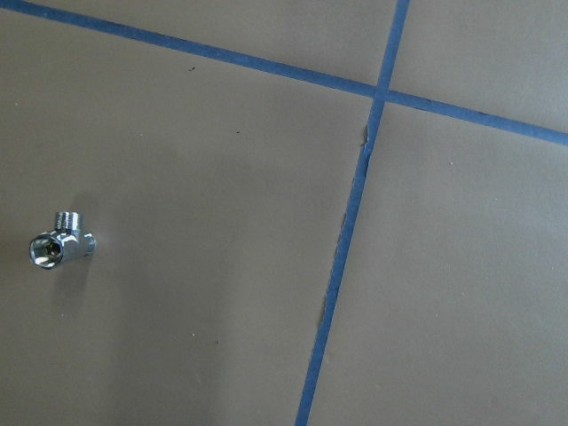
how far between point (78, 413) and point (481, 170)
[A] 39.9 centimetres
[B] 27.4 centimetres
A

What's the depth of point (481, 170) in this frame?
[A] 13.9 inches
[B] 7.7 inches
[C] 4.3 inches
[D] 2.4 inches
A

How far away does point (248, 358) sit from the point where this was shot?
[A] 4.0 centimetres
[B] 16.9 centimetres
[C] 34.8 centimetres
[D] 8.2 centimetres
C

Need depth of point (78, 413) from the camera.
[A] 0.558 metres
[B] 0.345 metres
B

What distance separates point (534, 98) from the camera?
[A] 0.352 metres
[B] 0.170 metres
A

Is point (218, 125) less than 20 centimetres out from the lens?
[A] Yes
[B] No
B

